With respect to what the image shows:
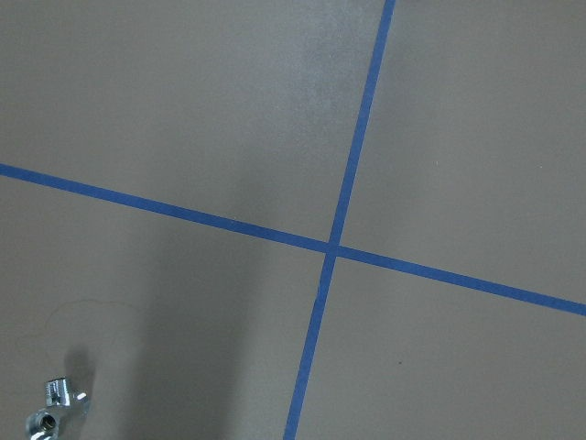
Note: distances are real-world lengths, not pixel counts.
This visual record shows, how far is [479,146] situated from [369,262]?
0.155 metres

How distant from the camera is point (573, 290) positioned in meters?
0.391

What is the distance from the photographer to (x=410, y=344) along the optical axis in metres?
0.380

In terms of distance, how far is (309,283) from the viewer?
0.382 m

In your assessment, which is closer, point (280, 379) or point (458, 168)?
point (280, 379)

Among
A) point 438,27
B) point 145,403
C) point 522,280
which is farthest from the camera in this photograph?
point 438,27

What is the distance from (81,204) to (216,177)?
0.124 metres

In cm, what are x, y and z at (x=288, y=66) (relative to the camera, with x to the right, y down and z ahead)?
(-0.4, -14.6, 40.5)

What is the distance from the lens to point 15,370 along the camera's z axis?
36.4 cm

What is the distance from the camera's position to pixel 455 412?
374 millimetres

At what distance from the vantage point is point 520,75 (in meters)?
0.414

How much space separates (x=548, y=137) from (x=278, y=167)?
0.262 metres

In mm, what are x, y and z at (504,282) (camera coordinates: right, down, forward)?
(195, 59, 389)

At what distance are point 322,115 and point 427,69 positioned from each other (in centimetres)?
11.3

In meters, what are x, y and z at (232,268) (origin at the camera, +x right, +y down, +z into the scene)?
(-0.055, 0.045, 0.381)

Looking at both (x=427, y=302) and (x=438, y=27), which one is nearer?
(x=427, y=302)

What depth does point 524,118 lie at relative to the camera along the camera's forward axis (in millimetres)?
409

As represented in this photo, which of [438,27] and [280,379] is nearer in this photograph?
[280,379]

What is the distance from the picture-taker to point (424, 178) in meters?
0.398

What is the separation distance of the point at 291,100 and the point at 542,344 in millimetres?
323

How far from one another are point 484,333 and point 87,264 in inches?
14.30

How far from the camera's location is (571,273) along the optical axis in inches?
15.46

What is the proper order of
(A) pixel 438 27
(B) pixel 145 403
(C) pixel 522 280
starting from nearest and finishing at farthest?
(B) pixel 145 403 → (C) pixel 522 280 → (A) pixel 438 27
